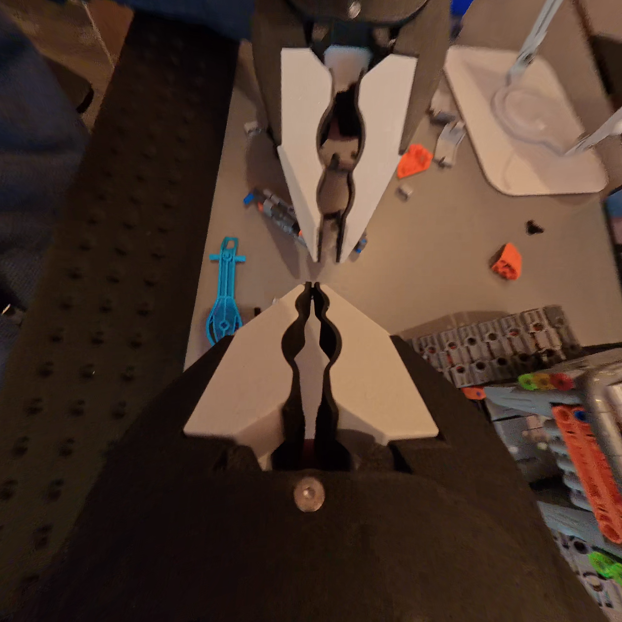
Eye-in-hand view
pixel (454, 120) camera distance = 31cm
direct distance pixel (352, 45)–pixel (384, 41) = 2cm
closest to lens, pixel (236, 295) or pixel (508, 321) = pixel (508, 321)
